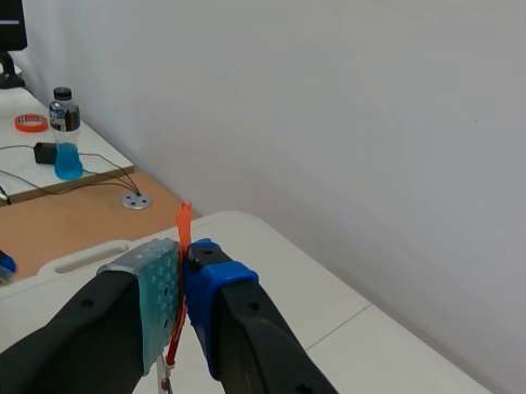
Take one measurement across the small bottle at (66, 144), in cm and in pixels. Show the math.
Real size ≈ 22.6 cm
Endpoints: (63, 87), (68, 179)
Apparent size = √((68 - 63)² + (179 - 87)²) = 92 px
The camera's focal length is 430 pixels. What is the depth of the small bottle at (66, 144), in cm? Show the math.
Distance = focal length · real size / apparent size = 430 · 22.6 / 92 = 105.6 cm
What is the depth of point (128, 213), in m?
1.019
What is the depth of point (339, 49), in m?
0.638
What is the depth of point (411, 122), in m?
0.599
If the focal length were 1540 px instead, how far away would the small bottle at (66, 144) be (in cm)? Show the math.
Distance = focal length · real size / apparent size = 1540 · 22.6 / 92 = 378.3 cm
